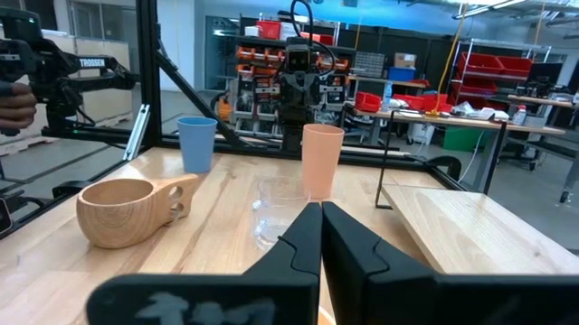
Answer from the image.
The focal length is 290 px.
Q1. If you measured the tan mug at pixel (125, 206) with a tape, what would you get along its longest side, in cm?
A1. 13.9 cm.

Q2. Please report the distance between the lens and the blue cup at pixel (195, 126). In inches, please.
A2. 22.4 in.

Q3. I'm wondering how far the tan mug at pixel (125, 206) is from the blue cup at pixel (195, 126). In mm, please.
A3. 260 mm.

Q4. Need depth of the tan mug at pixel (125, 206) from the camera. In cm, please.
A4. 33.9 cm.

